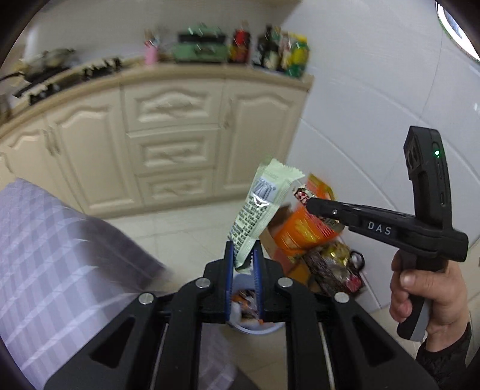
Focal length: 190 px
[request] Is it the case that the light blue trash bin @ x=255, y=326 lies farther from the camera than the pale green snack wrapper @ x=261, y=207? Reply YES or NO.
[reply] YES
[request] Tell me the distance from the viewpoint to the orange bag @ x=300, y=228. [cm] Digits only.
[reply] 80.9
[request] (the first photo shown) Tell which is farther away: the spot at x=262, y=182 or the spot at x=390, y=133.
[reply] spot at x=390, y=133
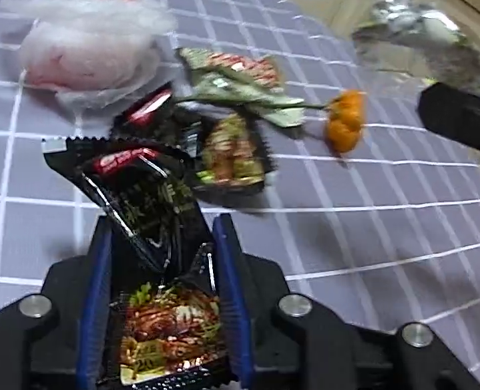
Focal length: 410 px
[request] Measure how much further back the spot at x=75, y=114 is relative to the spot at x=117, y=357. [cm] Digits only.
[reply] 9.6
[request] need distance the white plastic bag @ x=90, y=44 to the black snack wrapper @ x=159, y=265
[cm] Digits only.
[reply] 12.0
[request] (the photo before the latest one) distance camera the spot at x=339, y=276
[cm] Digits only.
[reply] 58.9
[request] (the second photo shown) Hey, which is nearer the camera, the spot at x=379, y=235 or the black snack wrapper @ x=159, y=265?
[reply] black snack wrapper @ x=159, y=265
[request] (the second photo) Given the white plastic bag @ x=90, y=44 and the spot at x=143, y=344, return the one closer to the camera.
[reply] spot at x=143, y=344
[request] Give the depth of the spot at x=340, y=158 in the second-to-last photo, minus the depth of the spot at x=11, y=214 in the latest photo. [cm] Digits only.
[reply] 52.2
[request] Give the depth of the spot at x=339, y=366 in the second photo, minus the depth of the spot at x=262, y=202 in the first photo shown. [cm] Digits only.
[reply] -3.8
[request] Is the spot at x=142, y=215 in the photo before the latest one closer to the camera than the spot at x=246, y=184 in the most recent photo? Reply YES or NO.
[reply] NO
